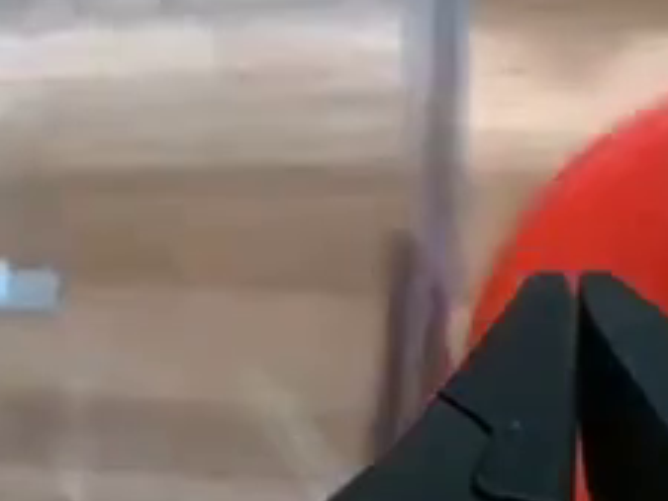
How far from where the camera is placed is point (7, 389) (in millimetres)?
257

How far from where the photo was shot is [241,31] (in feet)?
0.887

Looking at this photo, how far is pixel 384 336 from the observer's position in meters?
0.241

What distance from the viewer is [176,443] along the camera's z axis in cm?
24.4

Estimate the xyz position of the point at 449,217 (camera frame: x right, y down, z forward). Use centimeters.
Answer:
(3.0, -0.9, 24.4)

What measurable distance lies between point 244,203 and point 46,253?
5.3 cm

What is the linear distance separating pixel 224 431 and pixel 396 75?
0.330 ft

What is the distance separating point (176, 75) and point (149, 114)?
0.042 ft

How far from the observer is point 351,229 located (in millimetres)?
249

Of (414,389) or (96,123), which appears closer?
(414,389)

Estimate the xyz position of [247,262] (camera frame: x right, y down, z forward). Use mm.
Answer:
(-21, 2, 253)

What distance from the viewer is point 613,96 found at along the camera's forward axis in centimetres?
24.0

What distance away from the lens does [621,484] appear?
0.081 m

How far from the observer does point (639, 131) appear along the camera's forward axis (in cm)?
21.0

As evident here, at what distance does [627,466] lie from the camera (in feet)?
0.257

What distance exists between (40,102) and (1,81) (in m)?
0.014

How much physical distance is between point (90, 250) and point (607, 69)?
14.3 centimetres

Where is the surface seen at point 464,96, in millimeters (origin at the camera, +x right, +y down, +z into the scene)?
(35, -41, 251)
